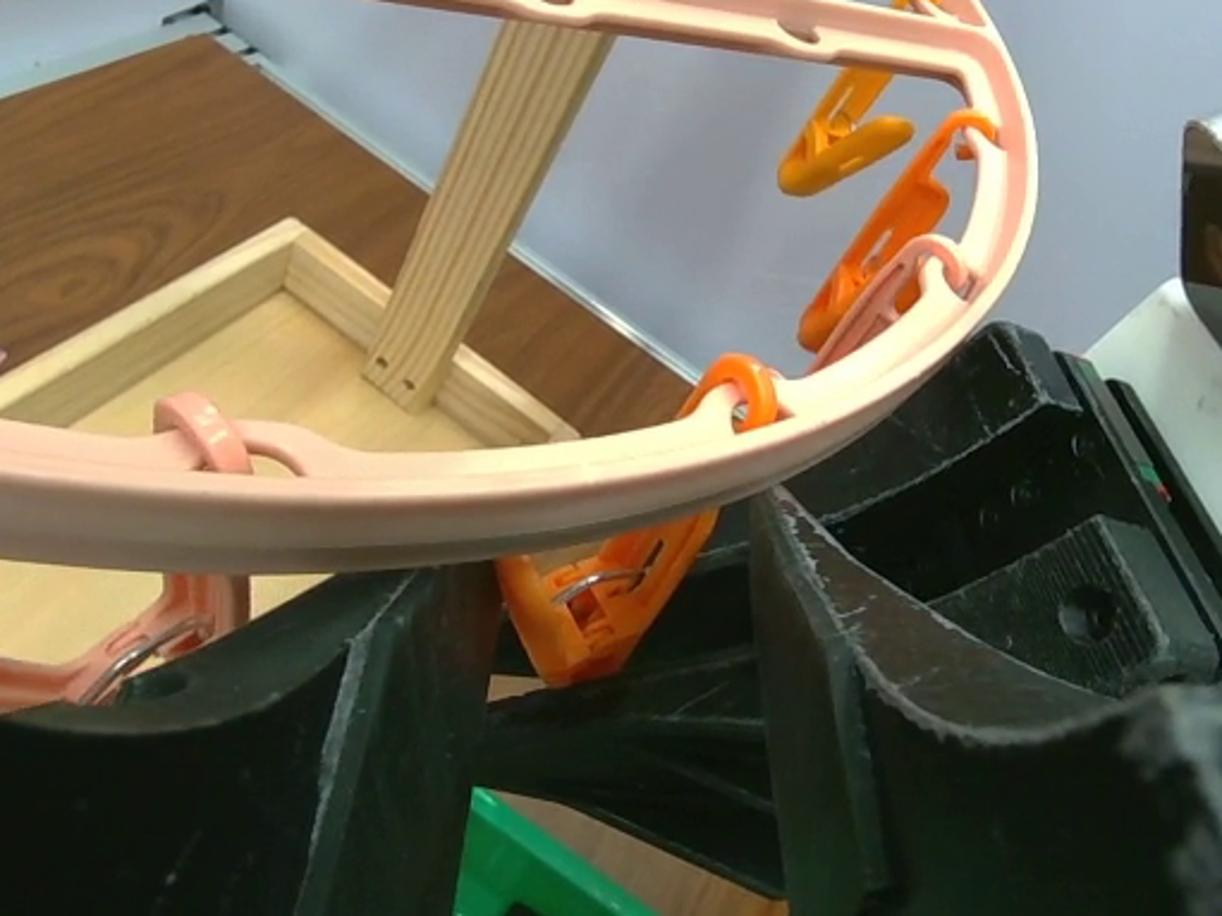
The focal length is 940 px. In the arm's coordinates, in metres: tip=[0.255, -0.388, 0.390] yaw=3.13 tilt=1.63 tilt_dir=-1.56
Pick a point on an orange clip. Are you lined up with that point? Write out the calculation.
Orange clip: pixel (579, 615)
Where the gripper would land, going straight down: (626, 503)
Offset right in the picture ≈ 0.001 m
Offset up in the picture ≈ -0.007 m
Picture right, in the arm's axes = (cos(yaw), sin(yaw)) = (cos(3.13), sin(3.13)) = (-1.000, 0.012)
Picture up, in the arm's axes = (-sin(yaw), cos(yaw)) = (-0.012, -1.000)
Move = offset right × picture right + offset up × picture up = 0.001 × (-1.000, 0.012) + (-0.007) × (-0.012, -1.000) = (-0.001, 0.007) m
Goal = tip + move = (0.255, -0.388) + (-0.001, 0.007) = (0.254, -0.381) m
Distance to move = √((-0.001)² + 0.007²) = 0.007 m
Lined up (within 0.02 m)? 0.007 < 0.02, so yes
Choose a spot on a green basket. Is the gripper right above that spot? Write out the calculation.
Green basket: pixel (522, 869)
Where the gripper would land, going straight down: (626, 503)
Offset right in the picture ≈ 0.079 m (measured parallel to the ground, though from here the point appears left of the landing spot)
Offset up in the picture ≈ 0.046 m (measured parallel to the ground, though from here the point appears below the landing spot)
Picture right, in the arm's axes = (cos(yaw), sin(yaw)) = (cos(3.13), sin(3.13)) = (-1.000, 0.012)
Picture up, in the arm's axes = (-sin(yaw), cos(yaw)) = (-0.012, -1.000)
Move = offset right × picture right + offset up × picture up = 0.079 × (-1.000, 0.012) + 0.046 × (-0.012, -1.000) = (-0.080, -0.045) m
Goal = tip + move = (0.255, -0.388) + (-0.080, -0.045) = (0.175, -0.433) m
Distance to move = √((-0.080)² + (-0.045)²) = 0.092 m
Lined up (within 0.02 m)? 0.092 ≥ 0.02, so no
